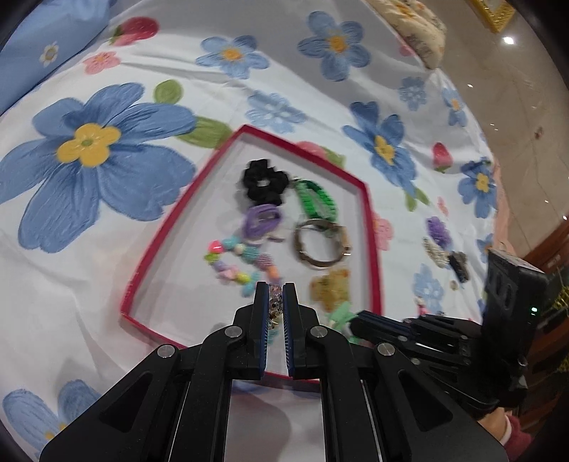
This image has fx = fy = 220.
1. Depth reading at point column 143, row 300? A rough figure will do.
Approximately 0.14 metres.
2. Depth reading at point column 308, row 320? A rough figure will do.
Approximately 0.09 metres.
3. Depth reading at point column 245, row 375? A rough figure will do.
Approximately 0.07 metres.
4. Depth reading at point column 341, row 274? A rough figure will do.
Approximately 0.20 metres.
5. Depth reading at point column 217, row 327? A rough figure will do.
Approximately 0.15 metres.
